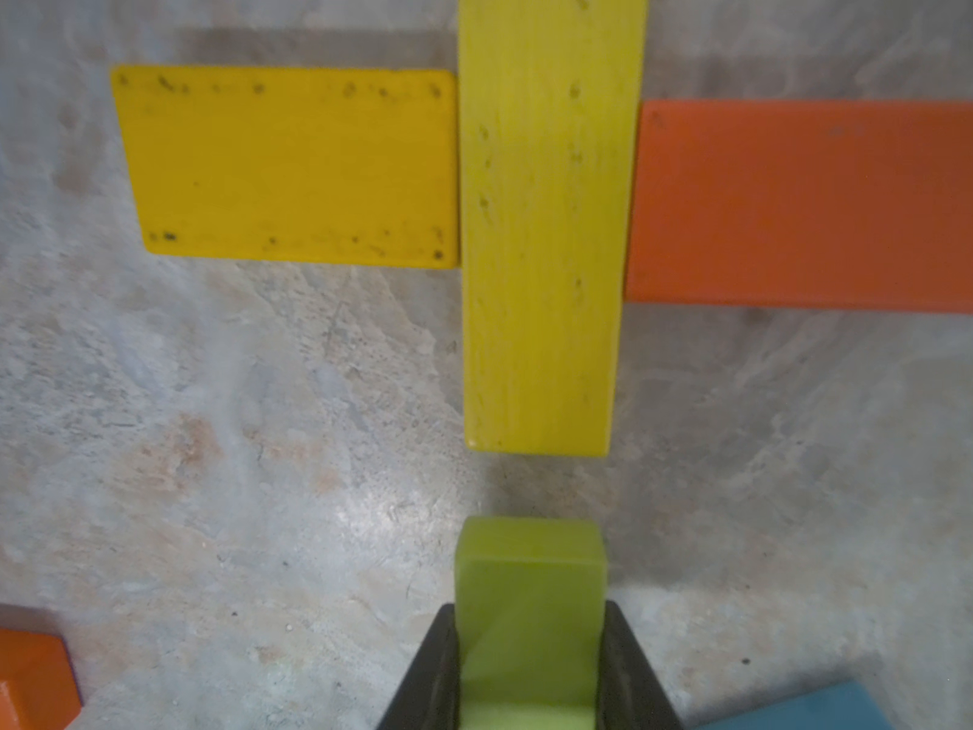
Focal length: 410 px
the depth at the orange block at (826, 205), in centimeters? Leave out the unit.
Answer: 6.7
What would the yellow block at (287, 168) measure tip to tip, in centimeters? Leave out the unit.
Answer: 6.0
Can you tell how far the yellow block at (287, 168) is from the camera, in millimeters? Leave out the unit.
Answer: 72
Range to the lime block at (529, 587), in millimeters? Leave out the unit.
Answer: 76
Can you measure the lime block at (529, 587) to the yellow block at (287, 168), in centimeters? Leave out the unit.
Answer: 8.3
